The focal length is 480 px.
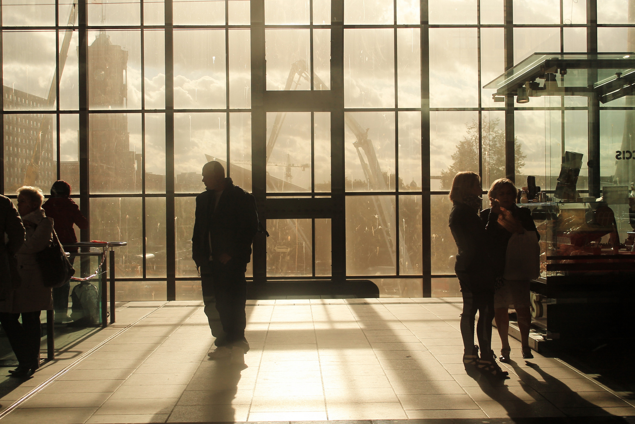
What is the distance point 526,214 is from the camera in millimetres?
4273

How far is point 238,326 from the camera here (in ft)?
14.5

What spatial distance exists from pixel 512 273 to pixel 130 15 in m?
7.65

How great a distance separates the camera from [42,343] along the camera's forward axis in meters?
4.85

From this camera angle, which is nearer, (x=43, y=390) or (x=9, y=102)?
(x=43, y=390)

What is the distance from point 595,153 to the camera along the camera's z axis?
5035mm

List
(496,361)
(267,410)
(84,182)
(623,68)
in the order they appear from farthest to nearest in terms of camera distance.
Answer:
1. (84,182)
2. (623,68)
3. (496,361)
4. (267,410)

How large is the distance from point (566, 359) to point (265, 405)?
275 centimetres

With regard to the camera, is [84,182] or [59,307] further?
[84,182]

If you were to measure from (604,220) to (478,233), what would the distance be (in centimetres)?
213

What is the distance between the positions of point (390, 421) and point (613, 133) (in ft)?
13.4

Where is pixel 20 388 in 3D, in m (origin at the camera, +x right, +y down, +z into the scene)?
(-2.27, 1.35, 3.65)

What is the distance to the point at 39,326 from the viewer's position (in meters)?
4.07

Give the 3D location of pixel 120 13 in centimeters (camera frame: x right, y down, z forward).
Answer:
(-348, -349, 839)

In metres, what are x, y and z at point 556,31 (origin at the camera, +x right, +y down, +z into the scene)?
(4.27, -3.23, 8.53)

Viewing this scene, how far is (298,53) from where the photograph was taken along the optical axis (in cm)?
845

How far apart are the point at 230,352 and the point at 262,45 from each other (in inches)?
228

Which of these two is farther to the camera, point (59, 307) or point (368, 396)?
point (59, 307)

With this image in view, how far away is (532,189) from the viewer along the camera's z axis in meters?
5.50

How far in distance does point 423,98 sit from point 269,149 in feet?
9.43

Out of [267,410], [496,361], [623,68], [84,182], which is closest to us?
[267,410]

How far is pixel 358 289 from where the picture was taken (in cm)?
834

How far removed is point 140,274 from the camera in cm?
826
